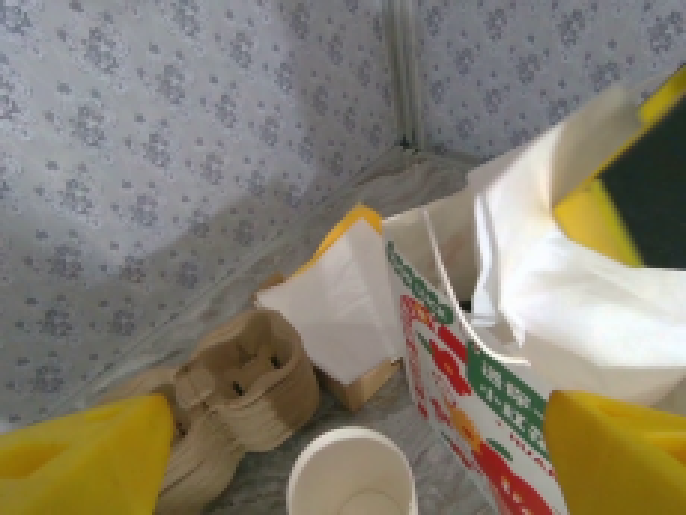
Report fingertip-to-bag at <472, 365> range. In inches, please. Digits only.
7.4

